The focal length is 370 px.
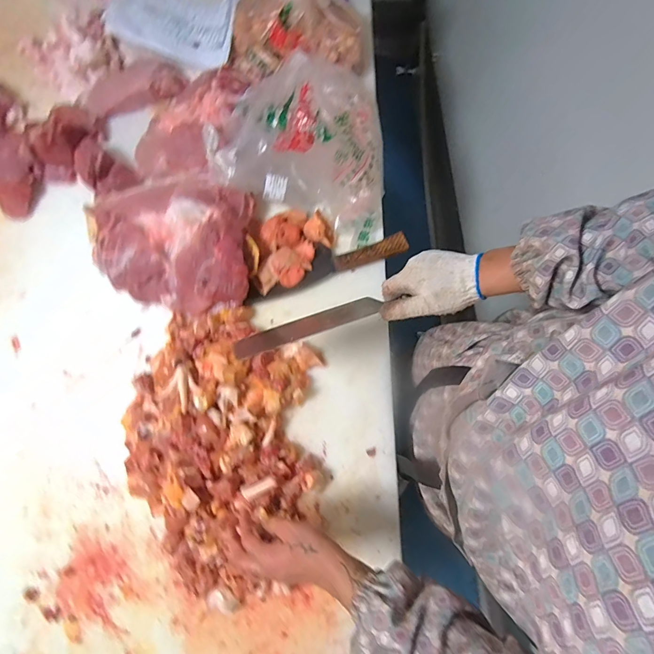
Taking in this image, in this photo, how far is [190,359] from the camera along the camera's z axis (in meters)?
0.671

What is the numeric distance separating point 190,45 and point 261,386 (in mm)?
852

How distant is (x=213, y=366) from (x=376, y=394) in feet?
0.987

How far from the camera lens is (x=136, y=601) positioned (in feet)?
1.996

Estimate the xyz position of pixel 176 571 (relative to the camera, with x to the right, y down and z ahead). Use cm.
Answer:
(-24.0, 39.1, 59.7)

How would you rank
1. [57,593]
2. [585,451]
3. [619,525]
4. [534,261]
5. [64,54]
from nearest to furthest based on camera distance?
[619,525] → [585,451] → [534,261] → [57,593] → [64,54]

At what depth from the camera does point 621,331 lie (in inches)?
9.24

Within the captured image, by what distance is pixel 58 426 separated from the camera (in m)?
0.662

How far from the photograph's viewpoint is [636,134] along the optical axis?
638 millimetres

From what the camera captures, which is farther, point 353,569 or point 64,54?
point 64,54

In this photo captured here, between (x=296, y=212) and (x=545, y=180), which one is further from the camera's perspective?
(x=545, y=180)

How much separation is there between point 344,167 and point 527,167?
1.759ft

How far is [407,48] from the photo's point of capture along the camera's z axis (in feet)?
5.946

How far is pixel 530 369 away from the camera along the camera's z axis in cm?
29.6

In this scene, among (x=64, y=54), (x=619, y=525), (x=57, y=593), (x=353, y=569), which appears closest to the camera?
(x=619, y=525)

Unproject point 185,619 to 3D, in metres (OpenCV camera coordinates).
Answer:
(-0.230, 0.477, 0.607)

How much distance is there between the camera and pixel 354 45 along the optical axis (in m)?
0.853

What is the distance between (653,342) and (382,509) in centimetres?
53.7

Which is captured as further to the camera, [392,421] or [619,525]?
[392,421]

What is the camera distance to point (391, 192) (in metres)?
1.589

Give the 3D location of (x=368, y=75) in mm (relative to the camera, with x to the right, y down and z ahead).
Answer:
(101, -621, 920)

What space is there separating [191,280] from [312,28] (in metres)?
0.640

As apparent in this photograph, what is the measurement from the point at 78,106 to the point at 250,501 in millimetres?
907
